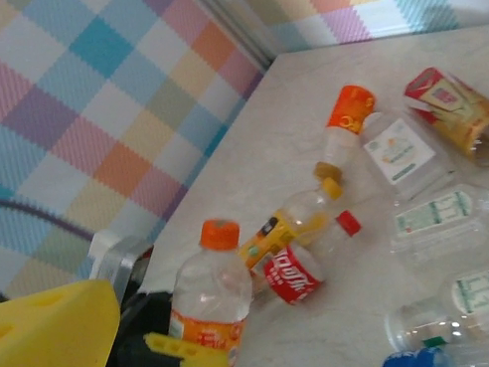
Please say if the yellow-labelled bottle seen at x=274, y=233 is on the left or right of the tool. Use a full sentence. From the hand's current position, the yellow-labelled bottle seen at x=274, y=233 is to the left.
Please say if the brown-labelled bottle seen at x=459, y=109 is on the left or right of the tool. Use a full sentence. From the hand's current position, the brown-labelled bottle seen at x=459, y=109 is to the right.
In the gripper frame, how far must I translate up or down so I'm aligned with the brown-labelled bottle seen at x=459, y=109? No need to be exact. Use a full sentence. The up/down move of the end effector in its own frame that lines it up with the brown-labelled bottle seen at x=459, y=109 is 8 centimeters down.
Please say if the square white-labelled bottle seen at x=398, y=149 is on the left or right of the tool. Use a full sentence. From the hand's current position, the square white-labelled bottle seen at x=398, y=149 is to the right.
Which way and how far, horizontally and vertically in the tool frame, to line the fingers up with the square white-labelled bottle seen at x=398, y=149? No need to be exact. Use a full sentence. The sideways and vertical offset from the gripper's axis to the square white-labelled bottle seen at x=398, y=149 is 11 centimeters right and 14 centimeters down.
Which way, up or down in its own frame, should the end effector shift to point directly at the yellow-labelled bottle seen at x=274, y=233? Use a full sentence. For pointing at the yellow-labelled bottle seen at x=274, y=233, the required vertical shift in the end effector's frame is down.
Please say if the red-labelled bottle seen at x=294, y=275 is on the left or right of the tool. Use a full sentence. From the hand's current position, the red-labelled bottle seen at x=294, y=275 is to the left.
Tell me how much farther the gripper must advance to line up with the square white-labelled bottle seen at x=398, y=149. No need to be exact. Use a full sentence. Projected onto the approach axis, the distance from the fingertips to the square white-labelled bottle seen at x=398, y=149 comes to 36 centimeters.
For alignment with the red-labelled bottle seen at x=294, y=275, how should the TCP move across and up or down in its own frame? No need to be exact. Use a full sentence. The in-plane displacement from the gripper axis to the red-labelled bottle seen at x=294, y=275 amounts to 1 centimeter left and 26 centimeters down.
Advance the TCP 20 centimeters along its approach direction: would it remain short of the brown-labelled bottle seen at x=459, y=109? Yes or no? Yes
